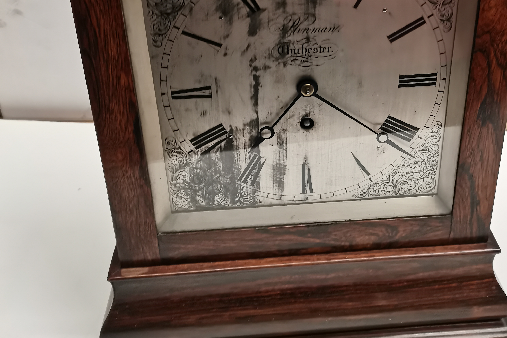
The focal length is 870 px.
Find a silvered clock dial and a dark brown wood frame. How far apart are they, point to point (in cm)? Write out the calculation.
Silvered clock dial: at (300, 70), depth ≈ 45.6 cm
Dark brown wood frame: at (312, 263), depth ≈ 49.0 cm
Offset in the image plane ≈ 10.9 cm
Depth offset = 49.0 − 45.6 = 3.4 cm
Total distance = √(offset in the image plane² + depth offset²) = √(10.9² + 3.4²) = 11.4 cm
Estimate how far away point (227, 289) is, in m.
0.494
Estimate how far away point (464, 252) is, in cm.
49.3
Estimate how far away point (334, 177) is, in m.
0.490
